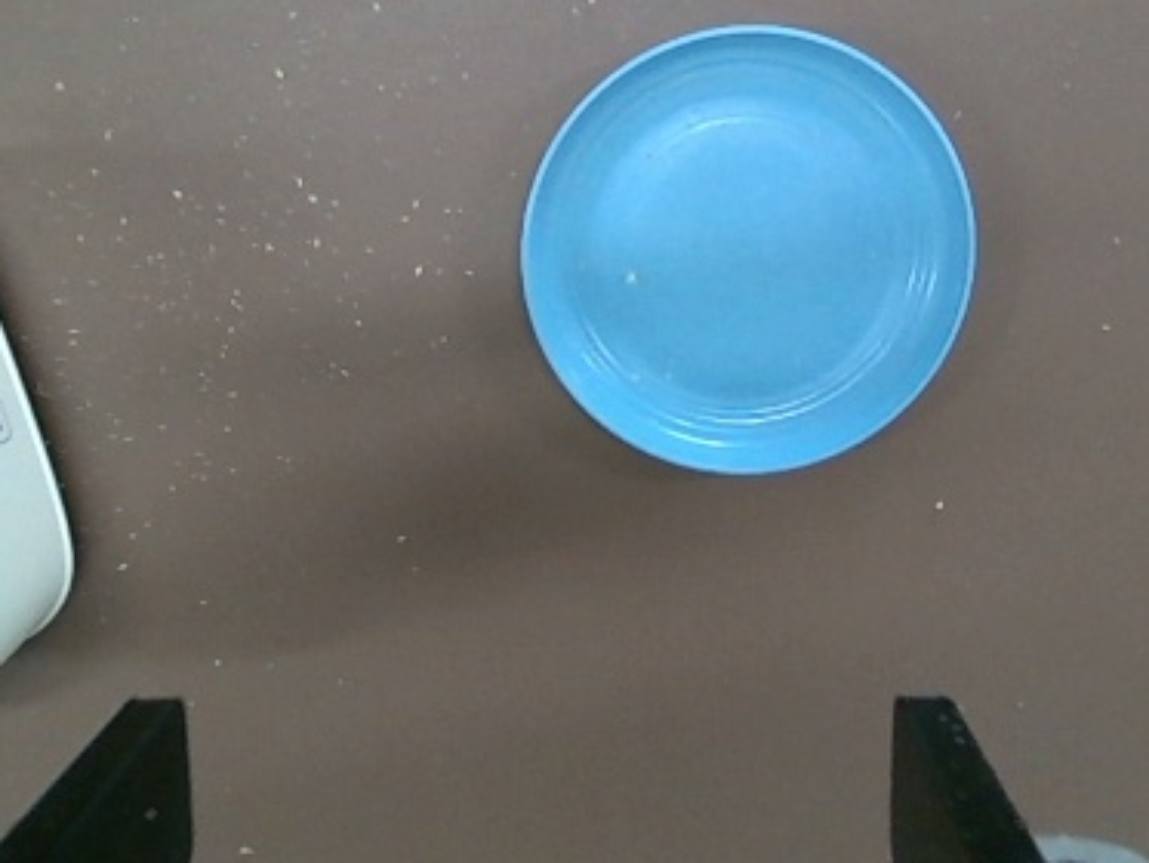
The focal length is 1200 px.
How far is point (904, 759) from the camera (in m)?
0.14
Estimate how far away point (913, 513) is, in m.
0.57
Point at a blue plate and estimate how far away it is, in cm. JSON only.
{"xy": [750, 214], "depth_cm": 53.1}
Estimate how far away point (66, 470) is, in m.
0.55
